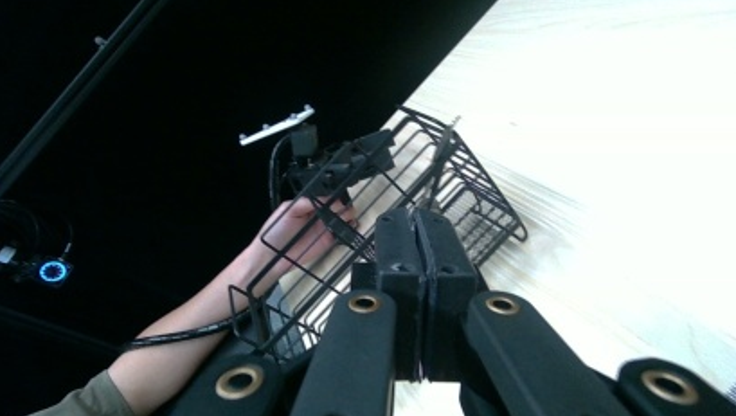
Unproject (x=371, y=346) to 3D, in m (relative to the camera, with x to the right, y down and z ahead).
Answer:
(0.001, 0.021, 0.060)

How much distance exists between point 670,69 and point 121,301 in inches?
56.28

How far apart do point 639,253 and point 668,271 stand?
21 millimetres

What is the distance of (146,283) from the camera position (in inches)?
49.57

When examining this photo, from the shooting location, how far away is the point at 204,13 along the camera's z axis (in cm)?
95.0

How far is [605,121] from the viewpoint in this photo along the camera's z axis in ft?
1.15

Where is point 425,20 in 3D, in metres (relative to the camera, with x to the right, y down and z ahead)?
(0.169, -0.549, 1.144)

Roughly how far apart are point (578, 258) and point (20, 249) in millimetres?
1317

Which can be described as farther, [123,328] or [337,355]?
[123,328]

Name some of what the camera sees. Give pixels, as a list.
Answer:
- wire basket (412, 188)

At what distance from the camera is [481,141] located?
0.45 meters

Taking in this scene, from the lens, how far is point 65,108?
89.2 cm

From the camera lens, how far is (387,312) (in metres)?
0.07

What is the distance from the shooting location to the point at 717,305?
0.23 metres

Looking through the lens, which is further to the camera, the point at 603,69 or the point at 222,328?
the point at 222,328

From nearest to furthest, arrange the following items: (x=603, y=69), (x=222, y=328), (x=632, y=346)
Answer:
(x=632, y=346) < (x=603, y=69) < (x=222, y=328)

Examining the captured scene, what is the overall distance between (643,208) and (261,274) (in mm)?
302

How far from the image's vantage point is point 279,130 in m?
0.43
